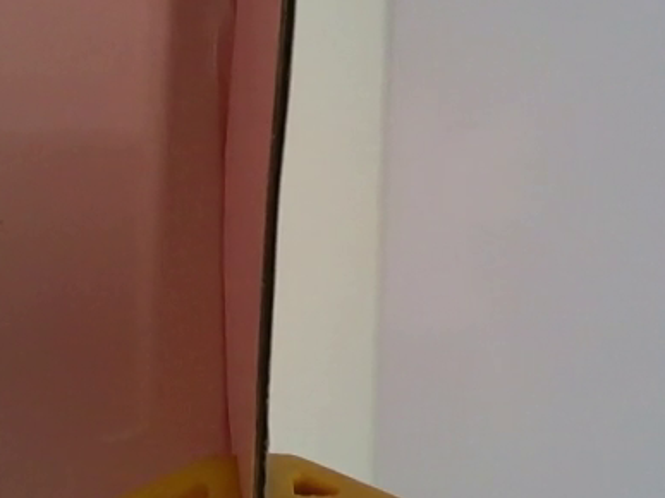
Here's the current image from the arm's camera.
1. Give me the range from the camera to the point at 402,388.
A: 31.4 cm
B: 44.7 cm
B: 44.7 cm
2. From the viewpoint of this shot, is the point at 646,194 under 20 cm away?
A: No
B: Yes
A: No
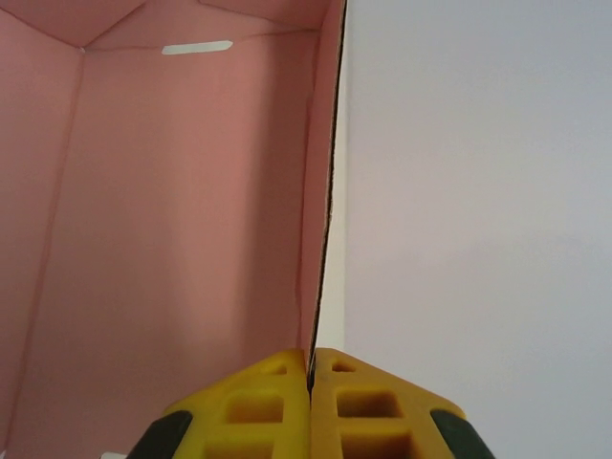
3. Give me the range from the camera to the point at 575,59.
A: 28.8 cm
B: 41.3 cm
B: 41.3 cm
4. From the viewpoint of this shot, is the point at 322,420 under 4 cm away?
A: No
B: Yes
A: No
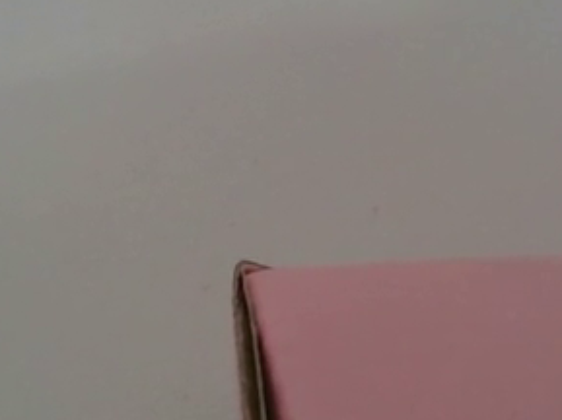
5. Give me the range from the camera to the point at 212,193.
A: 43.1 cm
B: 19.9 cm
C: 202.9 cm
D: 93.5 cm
B: 19.9 cm
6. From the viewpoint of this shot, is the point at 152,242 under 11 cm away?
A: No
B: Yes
A: No
